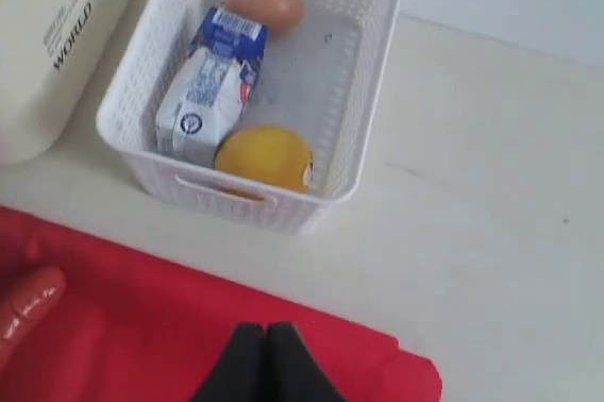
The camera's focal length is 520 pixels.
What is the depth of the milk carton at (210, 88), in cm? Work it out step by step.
Real span ≈ 5.0 cm
Opposite edges: (178, 72), (246, 106)
Apparent span = √((246 - 178)² + (106 - 72)²) = 76 px
Distance = focal length × real span / apparent span = 520 × 5.0 / 76 = 34.2 cm
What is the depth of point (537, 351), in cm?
34.9
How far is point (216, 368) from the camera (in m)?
0.094
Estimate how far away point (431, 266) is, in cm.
36.5
